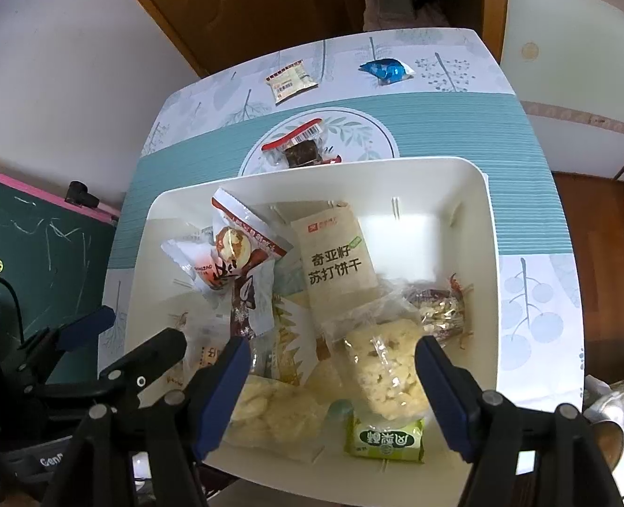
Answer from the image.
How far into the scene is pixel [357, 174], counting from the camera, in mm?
Roughly 221 mm.
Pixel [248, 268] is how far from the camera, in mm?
The camera is 263 mm from pixel [248, 268].
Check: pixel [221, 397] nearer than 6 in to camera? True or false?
true
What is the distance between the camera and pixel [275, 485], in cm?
Looks like 15.0 cm.
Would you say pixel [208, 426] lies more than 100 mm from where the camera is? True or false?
false
